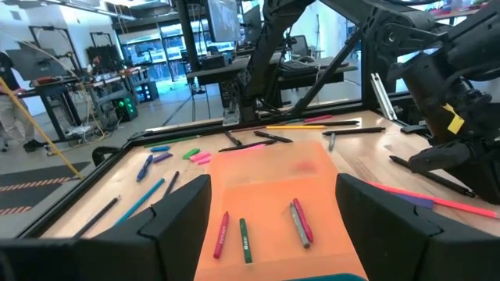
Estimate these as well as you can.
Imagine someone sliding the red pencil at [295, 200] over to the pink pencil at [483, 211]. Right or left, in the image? Right
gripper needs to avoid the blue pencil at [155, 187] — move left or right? Right
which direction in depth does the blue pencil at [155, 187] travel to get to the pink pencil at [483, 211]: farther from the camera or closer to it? Closer
